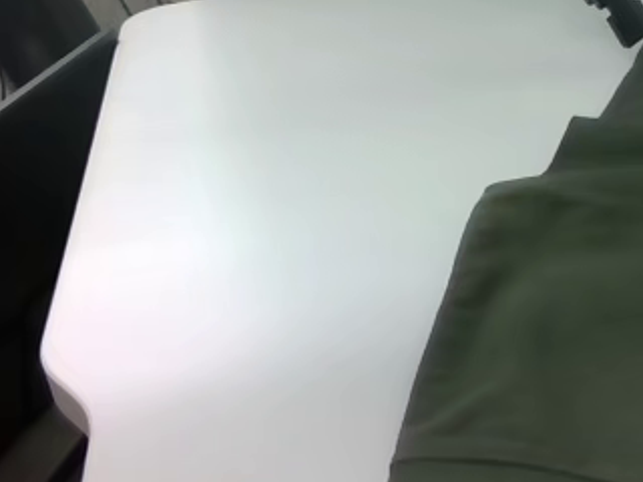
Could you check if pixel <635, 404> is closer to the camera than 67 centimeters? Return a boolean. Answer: true
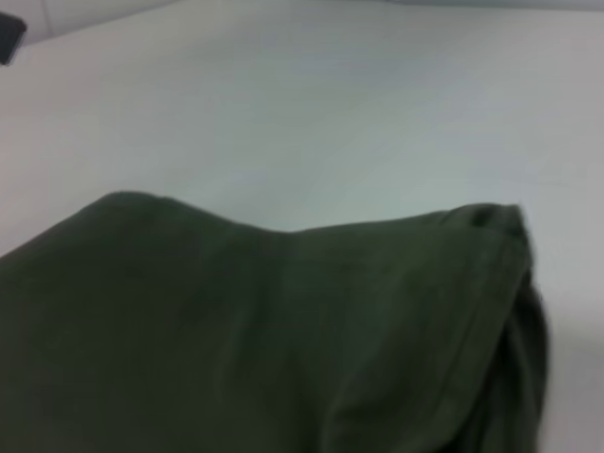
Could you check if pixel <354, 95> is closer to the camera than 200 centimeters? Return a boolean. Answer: true
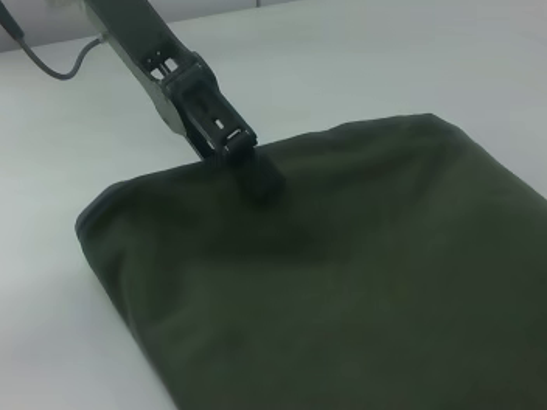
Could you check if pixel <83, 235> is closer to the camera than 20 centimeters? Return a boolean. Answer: false
